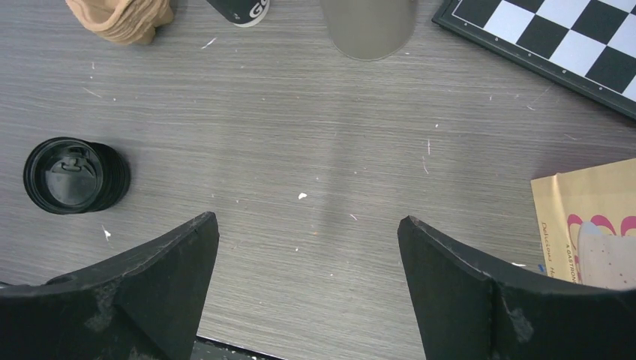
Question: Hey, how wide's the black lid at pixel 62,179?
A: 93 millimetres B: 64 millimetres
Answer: A

